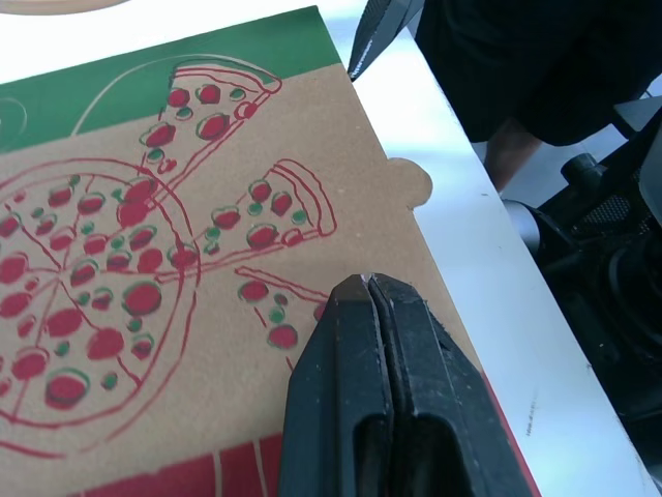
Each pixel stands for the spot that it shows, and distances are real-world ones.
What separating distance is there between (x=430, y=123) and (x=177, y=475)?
24.9 cm

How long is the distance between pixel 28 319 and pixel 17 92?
10.1 cm

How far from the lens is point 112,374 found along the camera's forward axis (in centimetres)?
9.7

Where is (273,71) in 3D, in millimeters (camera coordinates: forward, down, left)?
(149, -64, 22)

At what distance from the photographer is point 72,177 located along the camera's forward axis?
0.438 ft

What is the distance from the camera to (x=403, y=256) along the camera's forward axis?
4.37 inches

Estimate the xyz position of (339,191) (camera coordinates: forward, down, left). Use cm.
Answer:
(12.3, -1.7, -0.2)

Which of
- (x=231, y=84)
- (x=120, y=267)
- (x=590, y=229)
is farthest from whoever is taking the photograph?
(x=590, y=229)

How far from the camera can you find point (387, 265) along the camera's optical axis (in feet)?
0.36

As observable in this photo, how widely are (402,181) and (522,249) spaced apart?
132mm

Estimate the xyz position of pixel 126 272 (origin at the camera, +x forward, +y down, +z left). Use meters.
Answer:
(0.114, 0.007, 0.058)

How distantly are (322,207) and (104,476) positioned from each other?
0.08 m

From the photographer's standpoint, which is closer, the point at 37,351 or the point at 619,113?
the point at 37,351

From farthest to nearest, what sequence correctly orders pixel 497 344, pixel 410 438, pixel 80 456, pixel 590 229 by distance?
pixel 590 229 > pixel 497 344 > pixel 80 456 > pixel 410 438

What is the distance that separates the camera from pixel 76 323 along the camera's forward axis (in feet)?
0.35

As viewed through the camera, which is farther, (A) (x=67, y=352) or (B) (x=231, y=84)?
(B) (x=231, y=84)

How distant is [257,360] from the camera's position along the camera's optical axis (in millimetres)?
97

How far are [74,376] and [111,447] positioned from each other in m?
0.02

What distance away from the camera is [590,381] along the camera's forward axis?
184mm

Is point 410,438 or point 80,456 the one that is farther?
point 80,456

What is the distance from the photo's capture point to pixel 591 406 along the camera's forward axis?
0.18 meters

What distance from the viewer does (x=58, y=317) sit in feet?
0.35
